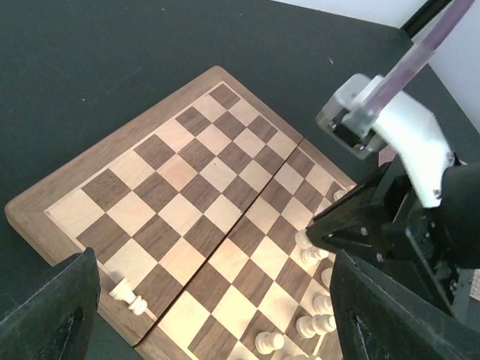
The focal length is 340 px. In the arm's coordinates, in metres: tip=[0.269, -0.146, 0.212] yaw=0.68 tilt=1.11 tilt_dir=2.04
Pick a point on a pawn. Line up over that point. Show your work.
Pawn: pixel (122, 292)
Spot straight below the gripper: (115, 345)
Error right in the picture ≈ -0.005 m, ignoring height (the point only appears right of the landing spot because of the viewpoint)
Error up in the picture ≈ 0.031 m
Picture right, in the arm's axes = (cos(yaw), sin(yaw)) = (cos(0.68), sin(0.68)) = (0.778, 0.629)
Picture up, in the arm's axes = (-sin(yaw), cos(yaw)) = (-0.629, 0.778)
Move = error right · picture right + error up · picture up = -0.005 · (0.778, 0.629) + 0.031 · (-0.629, 0.778) = (-0.023, 0.021) m
New position = tip + move = (0.269, -0.146) + (-0.023, 0.021) = (0.246, -0.125) m
Distance to move = √((-0.023)² + 0.021²) = 0.031 m
Lined up before the move (within 0.02 m)? 0.031 ≥ 0.02, so no
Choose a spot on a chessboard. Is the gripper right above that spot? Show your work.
Chessboard: pixel (153, 197)
Spot straight below the gripper: (115, 345)
Error right in the picture ≈ 0.009 m
Error up in the picture ≈ 0.115 m
Picture right, in the arm's axes = (cos(yaw), sin(yaw)) = (cos(0.68), sin(0.68)) = (0.778, 0.629)
Picture up, in the arm's axes = (-sin(yaw), cos(yaw)) = (-0.629, 0.778)
Move = error right · picture right + error up · picture up = 0.009 · (0.778, 0.629) + 0.115 · (-0.629, 0.778) = (-0.065, 0.095) m
New position = tip + move = (0.269, -0.146) + (-0.065, 0.095) = (0.204, -0.051) m
Distance to move = √((-0.065)² + 0.095²) = 0.115 m
Lined up (within 0.02 m)? 0.115 ≥ 0.02, so no
